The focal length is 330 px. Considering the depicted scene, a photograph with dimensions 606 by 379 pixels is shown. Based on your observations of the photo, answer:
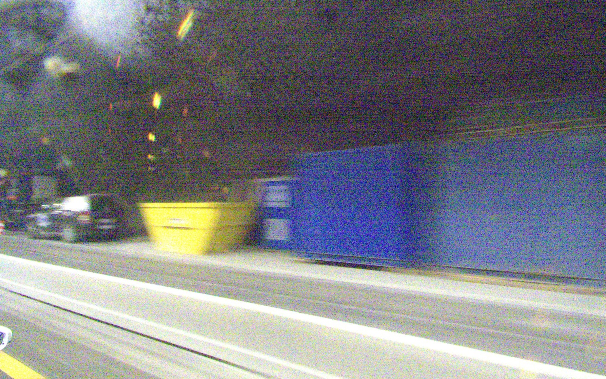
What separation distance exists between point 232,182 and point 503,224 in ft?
33.2

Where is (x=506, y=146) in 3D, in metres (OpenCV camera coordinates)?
(3.76, -0.76, 6.14)

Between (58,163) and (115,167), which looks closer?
(115,167)

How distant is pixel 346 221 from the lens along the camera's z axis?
7.78m

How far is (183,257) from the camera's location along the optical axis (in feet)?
30.9

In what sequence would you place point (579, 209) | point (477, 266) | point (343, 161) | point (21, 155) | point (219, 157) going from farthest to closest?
1. point (21, 155)
2. point (219, 157)
3. point (343, 161)
4. point (477, 266)
5. point (579, 209)

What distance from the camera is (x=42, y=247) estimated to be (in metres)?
11.6

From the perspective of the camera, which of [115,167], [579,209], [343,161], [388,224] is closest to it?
[579,209]

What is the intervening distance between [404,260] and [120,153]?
1552cm

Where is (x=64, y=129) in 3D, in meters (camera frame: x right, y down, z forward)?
(-12.72, -3.08, 18.06)

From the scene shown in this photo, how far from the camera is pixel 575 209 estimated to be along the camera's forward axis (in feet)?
18.2

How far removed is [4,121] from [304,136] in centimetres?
1995

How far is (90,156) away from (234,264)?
14.8 metres

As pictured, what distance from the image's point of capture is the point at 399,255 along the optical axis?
23.2 feet

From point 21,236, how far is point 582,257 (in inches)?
796

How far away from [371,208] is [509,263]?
280 cm

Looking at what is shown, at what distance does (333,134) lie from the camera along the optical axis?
35.2ft

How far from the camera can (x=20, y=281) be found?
18.5 feet

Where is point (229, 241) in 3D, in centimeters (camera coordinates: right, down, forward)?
(-236, 159, 1062)

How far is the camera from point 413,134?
374 inches

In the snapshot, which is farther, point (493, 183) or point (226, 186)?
point (226, 186)

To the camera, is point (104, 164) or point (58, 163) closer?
point (104, 164)

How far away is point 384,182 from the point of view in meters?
7.33
